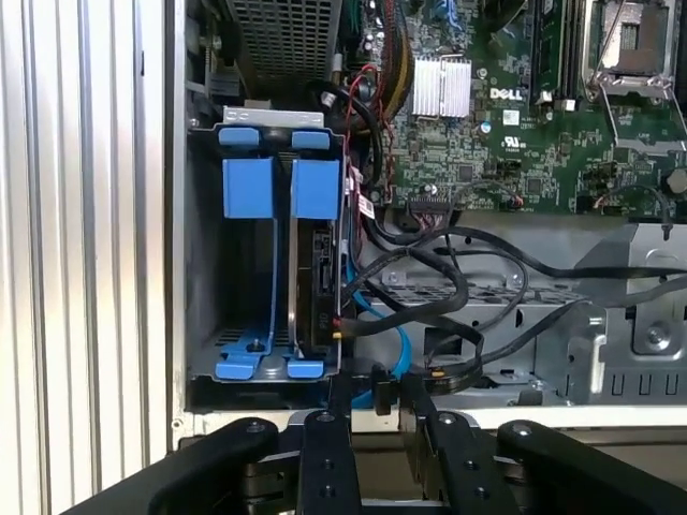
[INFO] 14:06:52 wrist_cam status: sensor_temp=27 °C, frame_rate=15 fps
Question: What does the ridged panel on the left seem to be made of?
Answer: Bare, silvery metal

Question: Distance between the spot at (319,289) and the point at (137,461) please
I need it in millimetres. Answer in JSON.
Answer: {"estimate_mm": 259}

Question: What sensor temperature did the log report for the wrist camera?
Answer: 27 °C

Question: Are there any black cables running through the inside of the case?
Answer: Yes, several black cables run through the case.

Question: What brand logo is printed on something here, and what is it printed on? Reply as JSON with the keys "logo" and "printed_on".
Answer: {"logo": "DELL", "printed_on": "green circuit board"}

Question: depth of the spot at (319,289)
I need it in millimetres. Answer in JSON.
Answer: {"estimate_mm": 198}

Question: Which sits closer to the camera, the point at (179,386) or the point at (627,231), in this frame? Answer in JSON.
Answer: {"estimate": "point at (179,386)"}

